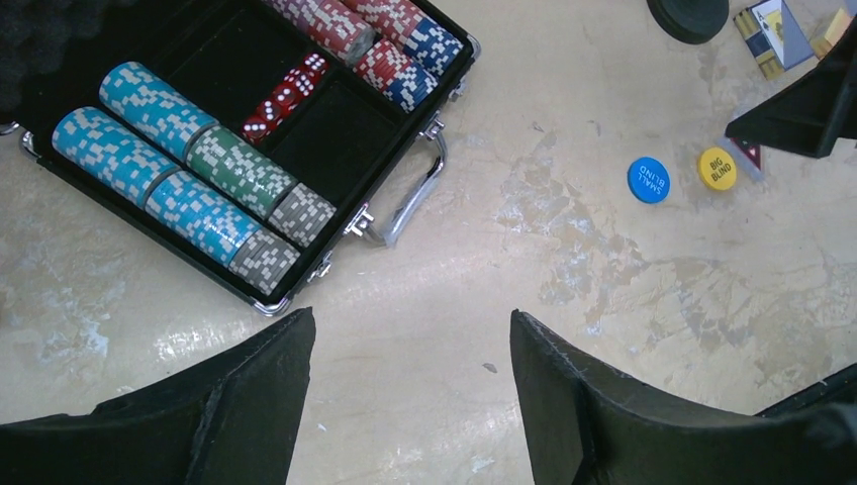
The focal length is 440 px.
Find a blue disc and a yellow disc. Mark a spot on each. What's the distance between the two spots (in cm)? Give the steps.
Blue disc: pixel (647, 172), depth ~ 45.6 cm
Yellow disc: pixel (719, 171), depth ~ 48.4 cm
Gap in the image plane ~ 9.5 cm
Depth gap = 48.4 - 45.6 = 2.8 cm
Total distance = sqrt(gap in the image plane**2 + depth gap**2) = sqrt(9.5**2 + 2.8**2) = 9.9 cm
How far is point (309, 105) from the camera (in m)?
0.362
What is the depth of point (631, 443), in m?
0.061
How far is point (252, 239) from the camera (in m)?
0.301
